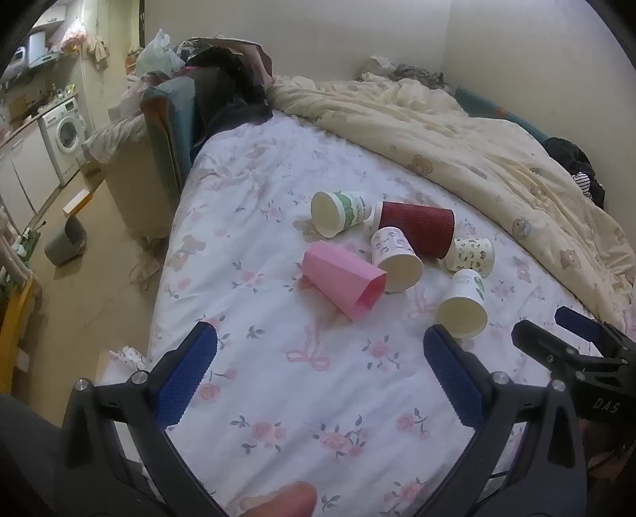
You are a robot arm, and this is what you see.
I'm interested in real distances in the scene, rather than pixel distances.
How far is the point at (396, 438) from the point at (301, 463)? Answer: 10.0 cm
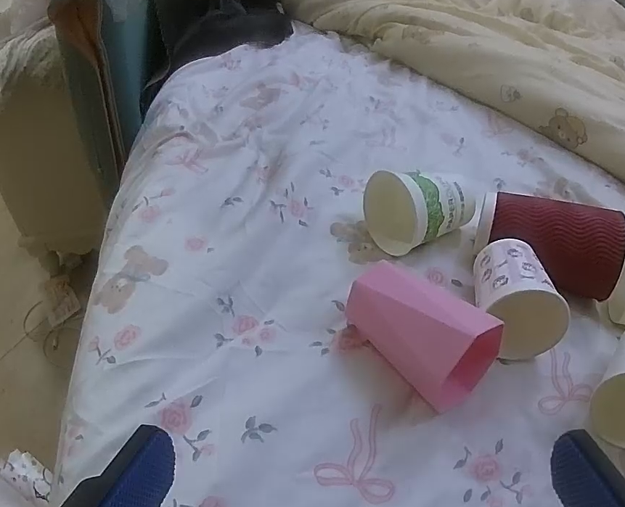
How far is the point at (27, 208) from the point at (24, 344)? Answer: 30.4 cm
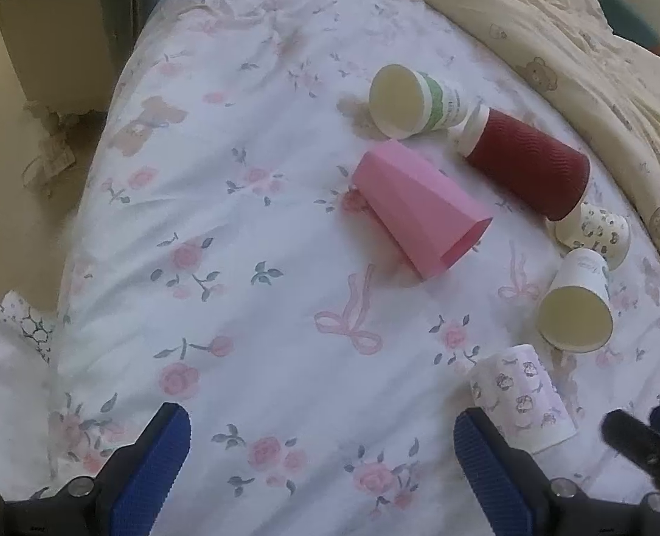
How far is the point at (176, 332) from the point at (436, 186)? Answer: 19.0 cm
